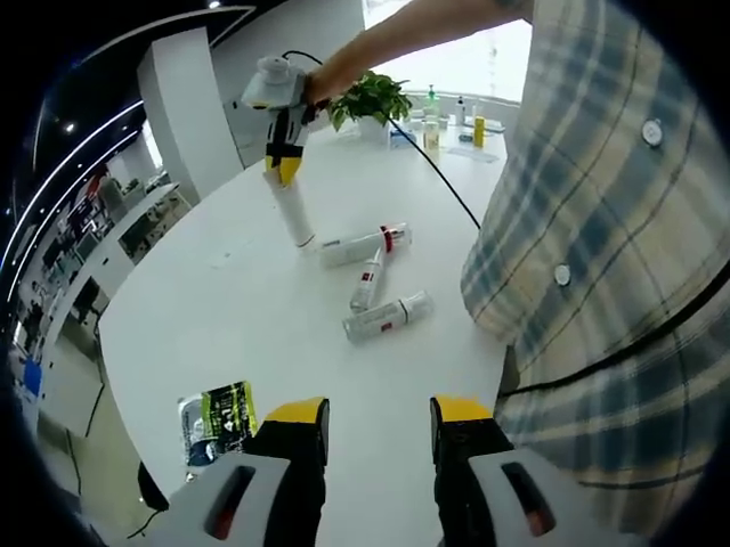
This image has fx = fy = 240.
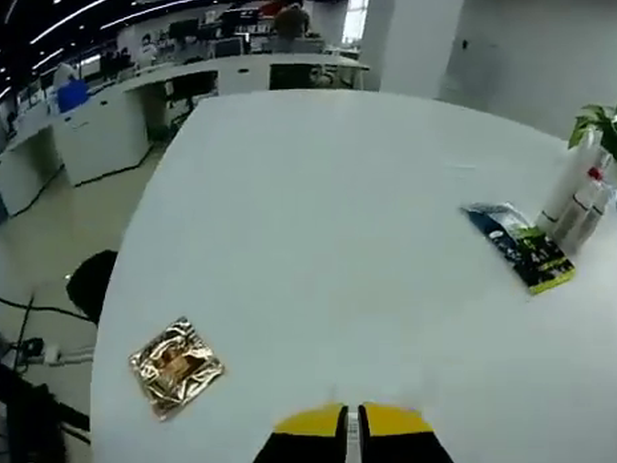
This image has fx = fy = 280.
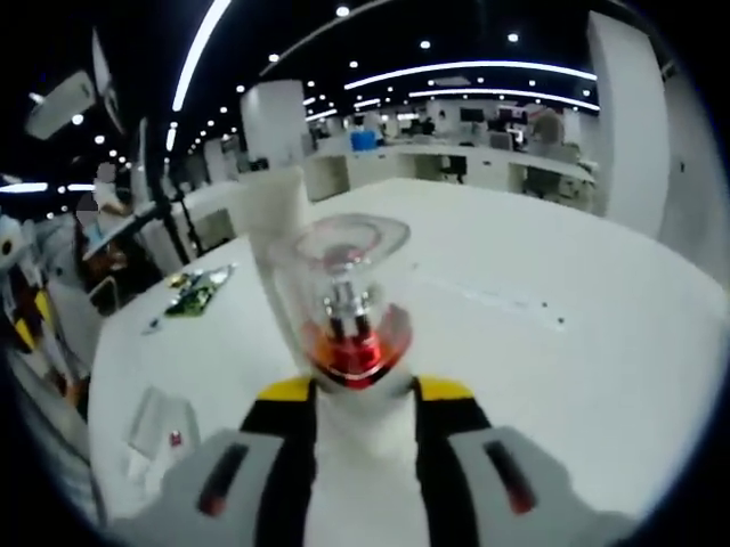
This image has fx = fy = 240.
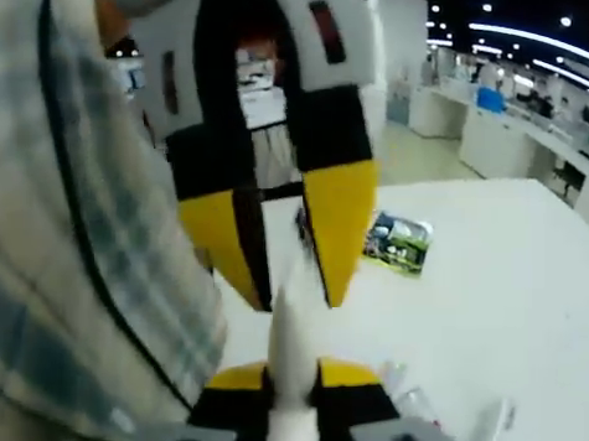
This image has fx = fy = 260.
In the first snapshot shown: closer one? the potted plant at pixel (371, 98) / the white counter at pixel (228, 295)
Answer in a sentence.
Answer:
Out of the potted plant at pixel (371, 98) and the white counter at pixel (228, 295), closest to the camera is the white counter.
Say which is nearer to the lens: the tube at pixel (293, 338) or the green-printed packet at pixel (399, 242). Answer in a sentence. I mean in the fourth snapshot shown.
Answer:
Of the tube at pixel (293, 338) and the green-printed packet at pixel (399, 242), the shallower in depth is the tube.
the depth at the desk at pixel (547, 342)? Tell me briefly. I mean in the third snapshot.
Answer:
The desk at pixel (547, 342) sits 0.191 meters from the camera.
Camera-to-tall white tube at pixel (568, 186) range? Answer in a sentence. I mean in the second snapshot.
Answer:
Looking through the camera, the tall white tube at pixel (568, 186) is about 0.240 meters away.
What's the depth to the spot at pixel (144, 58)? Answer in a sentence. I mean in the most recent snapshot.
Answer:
Relative to the camera, the spot at pixel (144, 58) sits at a depth of 0.071 meters.
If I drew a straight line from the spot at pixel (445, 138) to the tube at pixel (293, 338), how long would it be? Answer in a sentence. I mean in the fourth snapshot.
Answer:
Measured in 3D, the distance from the spot at pixel (445, 138) to the tube at pixel (293, 338) is 3.958 meters.
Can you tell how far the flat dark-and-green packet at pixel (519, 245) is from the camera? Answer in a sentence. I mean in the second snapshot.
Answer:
From where the picture was taken, the flat dark-and-green packet at pixel (519, 245) is about 0.274 meters away.
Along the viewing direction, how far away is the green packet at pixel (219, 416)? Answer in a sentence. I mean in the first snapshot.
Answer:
The green packet at pixel (219, 416) appears at a camera distance of 0.250 meters.
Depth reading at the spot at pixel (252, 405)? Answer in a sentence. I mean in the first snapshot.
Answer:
The distance between the lens and the spot at pixel (252, 405) is 0.265 meters.
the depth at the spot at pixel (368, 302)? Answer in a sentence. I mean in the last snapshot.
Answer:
Relative to the camera, the spot at pixel (368, 302) sits at a depth of 0.339 meters.
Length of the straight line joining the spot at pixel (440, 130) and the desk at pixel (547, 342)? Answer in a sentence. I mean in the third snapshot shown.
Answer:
The distance from the spot at pixel (440, 130) to the desk at pixel (547, 342) is 5.373 meters.
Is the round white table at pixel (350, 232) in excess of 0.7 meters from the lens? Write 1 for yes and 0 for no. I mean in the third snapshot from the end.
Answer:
0
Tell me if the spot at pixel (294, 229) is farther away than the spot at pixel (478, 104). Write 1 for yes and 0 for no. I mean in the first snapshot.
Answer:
0
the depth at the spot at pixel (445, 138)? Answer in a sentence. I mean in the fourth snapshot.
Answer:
The camera is separated from the spot at pixel (445, 138) by 3.149 meters.
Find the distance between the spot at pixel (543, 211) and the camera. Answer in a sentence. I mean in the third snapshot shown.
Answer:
From the look of it, the spot at pixel (543, 211) is 0.505 meters from the camera.
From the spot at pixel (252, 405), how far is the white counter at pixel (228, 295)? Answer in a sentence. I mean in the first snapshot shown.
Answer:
The real-world distance between the spot at pixel (252, 405) and the white counter at pixel (228, 295) is approximately 0.230 meters.
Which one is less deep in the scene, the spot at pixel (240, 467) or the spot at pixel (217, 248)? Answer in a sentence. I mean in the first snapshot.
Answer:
Measured from the camera, the closer of the spot at pixel (240, 467) and the spot at pixel (217, 248) is the spot at pixel (240, 467).
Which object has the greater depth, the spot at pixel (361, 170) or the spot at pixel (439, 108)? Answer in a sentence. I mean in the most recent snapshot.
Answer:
Of the two, the spot at pixel (361, 170) and the spot at pixel (439, 108), the farther is the spot at pixel (439, 108).
